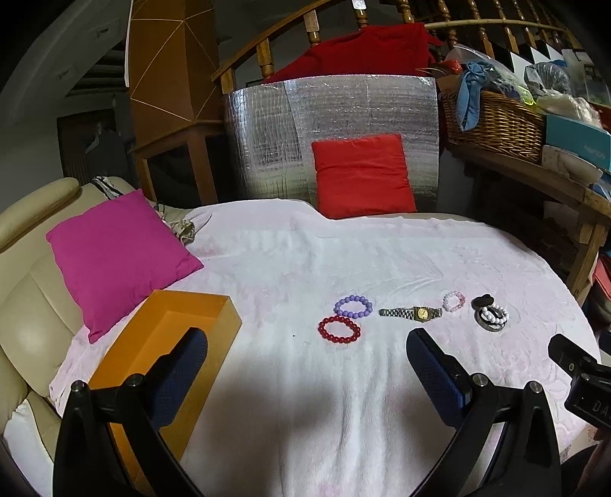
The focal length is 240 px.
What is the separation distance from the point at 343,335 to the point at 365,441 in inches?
6.75

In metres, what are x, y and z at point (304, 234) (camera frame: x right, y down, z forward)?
(0.001, -0.077, 0.642)

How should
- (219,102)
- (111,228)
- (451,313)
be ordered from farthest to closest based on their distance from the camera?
(219,102) > (111,228) > (451,313)

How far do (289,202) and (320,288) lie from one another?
42.0 cm

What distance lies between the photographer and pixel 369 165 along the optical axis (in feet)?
2.90

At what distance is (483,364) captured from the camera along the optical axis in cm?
23.9

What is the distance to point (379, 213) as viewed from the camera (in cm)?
85.1

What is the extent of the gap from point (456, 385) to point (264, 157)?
45.51 inches

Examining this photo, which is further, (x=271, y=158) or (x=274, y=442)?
(x=271, y=158)

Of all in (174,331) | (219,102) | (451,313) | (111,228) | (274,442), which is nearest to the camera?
(274,442)

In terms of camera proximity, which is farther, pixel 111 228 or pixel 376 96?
pixel 376 96

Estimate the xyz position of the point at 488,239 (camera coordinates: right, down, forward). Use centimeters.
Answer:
(53.1, -6.7, 52.5)

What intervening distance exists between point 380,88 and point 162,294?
3.615 feet

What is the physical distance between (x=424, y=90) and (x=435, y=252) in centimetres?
81.1

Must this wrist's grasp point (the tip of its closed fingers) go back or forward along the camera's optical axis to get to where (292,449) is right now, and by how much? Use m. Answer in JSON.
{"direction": "forward", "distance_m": 0.077}

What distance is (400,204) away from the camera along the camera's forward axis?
0.85 meters

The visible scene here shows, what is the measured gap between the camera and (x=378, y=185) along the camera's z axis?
859mm

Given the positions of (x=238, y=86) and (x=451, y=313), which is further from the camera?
(x=238, y=86)

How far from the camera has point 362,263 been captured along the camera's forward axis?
0.51m

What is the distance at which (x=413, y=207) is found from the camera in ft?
2.83

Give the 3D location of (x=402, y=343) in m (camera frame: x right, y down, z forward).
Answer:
(0.144, 0.118, 0.310)

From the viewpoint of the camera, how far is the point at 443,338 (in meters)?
0.30

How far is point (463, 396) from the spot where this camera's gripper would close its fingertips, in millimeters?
92

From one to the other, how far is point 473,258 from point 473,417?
550mm

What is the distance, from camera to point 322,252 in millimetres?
575

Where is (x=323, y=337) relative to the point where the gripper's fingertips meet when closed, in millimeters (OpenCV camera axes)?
(29, 79, 220)

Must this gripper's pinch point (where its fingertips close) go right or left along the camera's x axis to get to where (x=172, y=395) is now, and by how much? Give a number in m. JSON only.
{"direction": "left", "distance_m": 0.049}
